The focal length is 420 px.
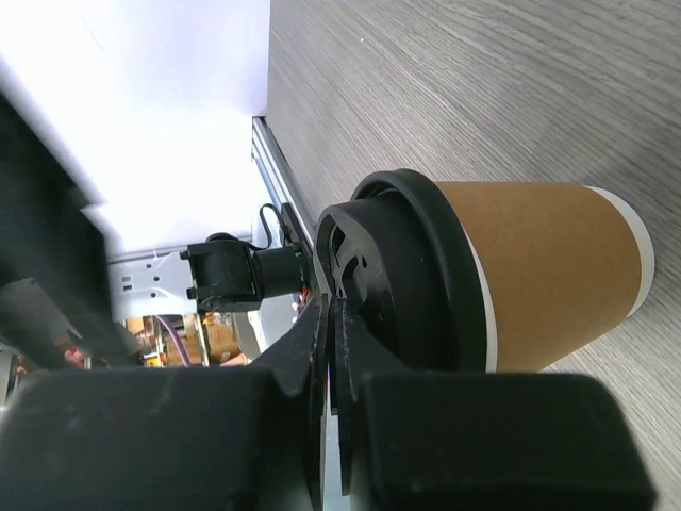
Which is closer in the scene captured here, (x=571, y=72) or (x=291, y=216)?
(x=571, y=72)

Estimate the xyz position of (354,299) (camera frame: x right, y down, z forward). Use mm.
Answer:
(4, 15, 137)

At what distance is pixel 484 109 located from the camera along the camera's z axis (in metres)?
0.22

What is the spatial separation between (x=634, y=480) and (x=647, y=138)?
0.16 meters

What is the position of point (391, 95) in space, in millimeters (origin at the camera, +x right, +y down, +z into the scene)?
(35, -115, 300)

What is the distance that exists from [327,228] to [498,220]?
0.06 m

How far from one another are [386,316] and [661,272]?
0.11 metres

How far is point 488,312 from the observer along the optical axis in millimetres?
109

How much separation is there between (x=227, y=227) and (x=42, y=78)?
0.40 metres

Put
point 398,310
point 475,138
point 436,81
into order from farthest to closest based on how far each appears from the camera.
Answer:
point 436,81
point 475,138
point 398,310

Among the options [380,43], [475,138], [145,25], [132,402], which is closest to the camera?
[132,402]

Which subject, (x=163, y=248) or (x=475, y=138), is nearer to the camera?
(x=475, y=138)

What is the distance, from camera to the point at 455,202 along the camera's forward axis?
12.1 centimetres

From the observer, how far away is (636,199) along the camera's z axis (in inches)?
6.05

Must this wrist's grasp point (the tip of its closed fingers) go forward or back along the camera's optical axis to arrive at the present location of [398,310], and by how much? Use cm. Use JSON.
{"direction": "back", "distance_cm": 4.2}

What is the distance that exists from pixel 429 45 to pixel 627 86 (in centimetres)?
12.9

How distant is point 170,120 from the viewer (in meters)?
0.67

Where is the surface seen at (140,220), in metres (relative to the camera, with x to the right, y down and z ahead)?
(-0.381, -0.065, 0.786)

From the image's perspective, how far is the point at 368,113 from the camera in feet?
1.10

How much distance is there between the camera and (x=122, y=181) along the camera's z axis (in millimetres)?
712

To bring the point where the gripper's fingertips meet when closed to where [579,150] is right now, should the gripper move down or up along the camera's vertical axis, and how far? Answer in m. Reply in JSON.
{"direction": "up", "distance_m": 0.061}

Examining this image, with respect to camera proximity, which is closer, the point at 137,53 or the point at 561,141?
the point at 561,141

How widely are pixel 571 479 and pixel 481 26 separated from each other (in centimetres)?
22.9

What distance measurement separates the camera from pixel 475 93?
22.1 cm

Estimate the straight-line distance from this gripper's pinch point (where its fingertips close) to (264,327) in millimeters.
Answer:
776

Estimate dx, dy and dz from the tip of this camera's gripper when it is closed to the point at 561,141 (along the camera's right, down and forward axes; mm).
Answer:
(97, -67, 29)

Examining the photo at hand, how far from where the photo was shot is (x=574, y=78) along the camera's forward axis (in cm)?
16.8
